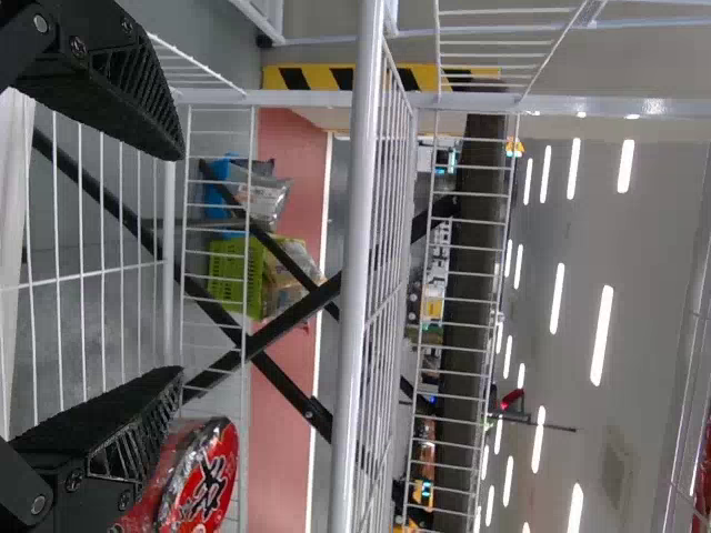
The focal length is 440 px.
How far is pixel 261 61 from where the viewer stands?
5.074 feet

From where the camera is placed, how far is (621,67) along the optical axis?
1277mm

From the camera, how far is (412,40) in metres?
1.404

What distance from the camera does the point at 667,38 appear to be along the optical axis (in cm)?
124.4

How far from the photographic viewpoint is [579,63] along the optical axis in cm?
130.0

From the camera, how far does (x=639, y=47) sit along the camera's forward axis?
126.0 centimetres

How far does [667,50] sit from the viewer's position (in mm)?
1248

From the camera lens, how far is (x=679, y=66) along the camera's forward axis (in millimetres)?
1247
